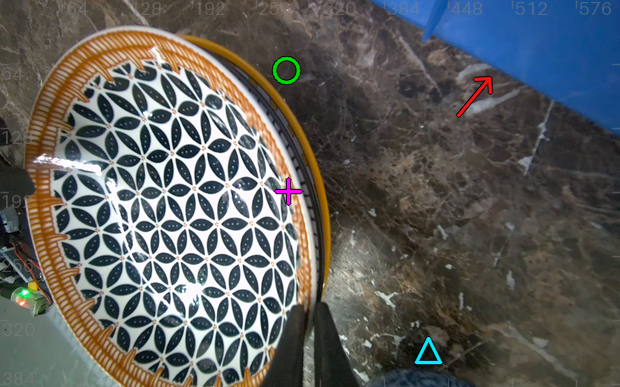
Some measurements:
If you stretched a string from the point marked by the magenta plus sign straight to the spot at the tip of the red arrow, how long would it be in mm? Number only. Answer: 113
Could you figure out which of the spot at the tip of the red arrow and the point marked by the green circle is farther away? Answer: point marked by the green circle
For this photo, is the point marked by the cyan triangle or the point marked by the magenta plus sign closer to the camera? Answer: point marked by the magenta plus sign
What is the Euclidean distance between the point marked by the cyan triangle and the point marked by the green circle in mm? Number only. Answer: 190
